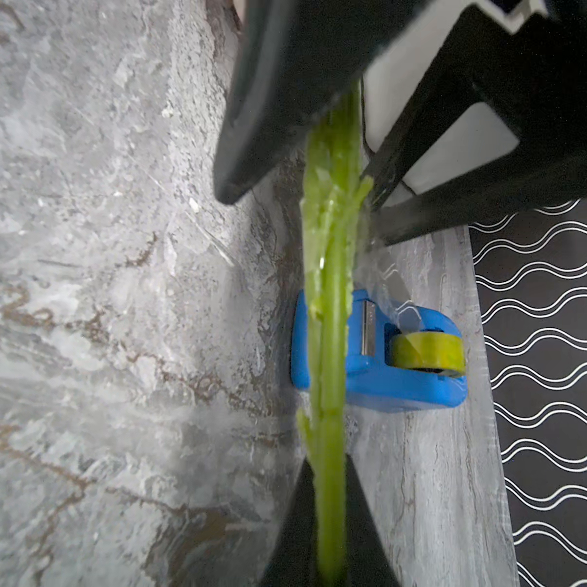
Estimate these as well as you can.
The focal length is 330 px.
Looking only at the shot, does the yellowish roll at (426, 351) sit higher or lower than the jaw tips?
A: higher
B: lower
A
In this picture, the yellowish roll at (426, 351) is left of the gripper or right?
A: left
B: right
B
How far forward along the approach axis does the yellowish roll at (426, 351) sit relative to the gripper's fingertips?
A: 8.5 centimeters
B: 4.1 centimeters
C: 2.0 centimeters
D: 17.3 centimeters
A
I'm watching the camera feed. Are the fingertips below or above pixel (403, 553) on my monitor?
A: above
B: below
A
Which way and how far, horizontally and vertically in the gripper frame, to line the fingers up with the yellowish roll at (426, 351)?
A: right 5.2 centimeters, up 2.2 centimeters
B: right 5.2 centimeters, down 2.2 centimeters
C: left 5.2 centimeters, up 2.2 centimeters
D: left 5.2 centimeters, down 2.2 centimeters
B
